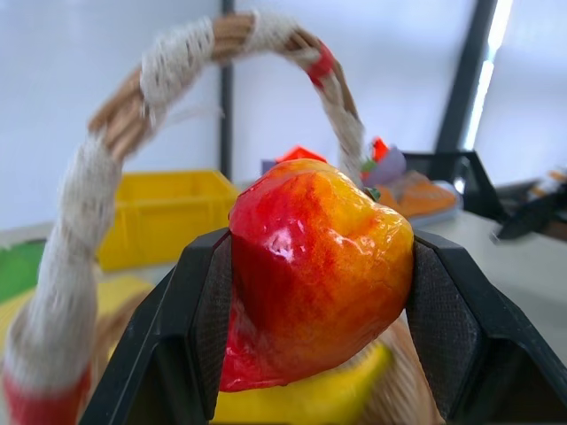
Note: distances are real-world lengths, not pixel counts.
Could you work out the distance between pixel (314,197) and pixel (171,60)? The real-world distance between pixel (314,197) and pixel (171,60) is approximately 6.4cm.
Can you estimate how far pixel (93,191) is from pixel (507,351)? The vector from pixel (507,351) to pixel (93,191) has a length of 11.2cm.
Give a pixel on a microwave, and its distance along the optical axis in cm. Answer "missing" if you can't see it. missing
